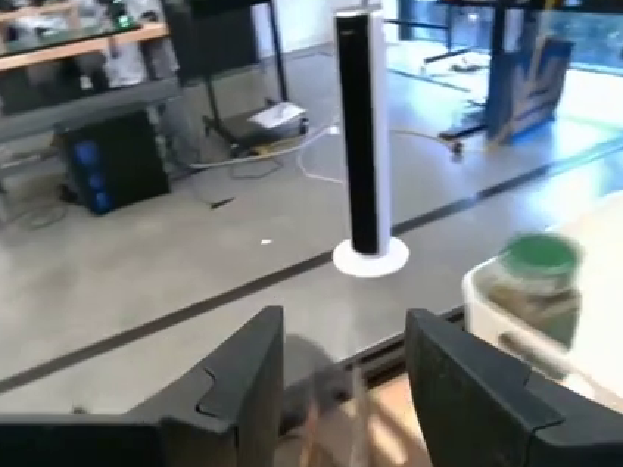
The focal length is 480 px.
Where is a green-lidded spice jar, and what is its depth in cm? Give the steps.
Pixel: (536, 293)
Opposite edges: (529, 324), (551, 233)
Span in pixels = √((551 - 529)² + (324 - 233)²) = 94 px
True span ≈ 5.7 cm
Distance from the camera = focal length · true span / span in pixels = 480 · 5.7 / 94 = 29.1 cm
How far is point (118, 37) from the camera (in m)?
2.50
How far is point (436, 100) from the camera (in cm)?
338.4
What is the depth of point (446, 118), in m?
3.06
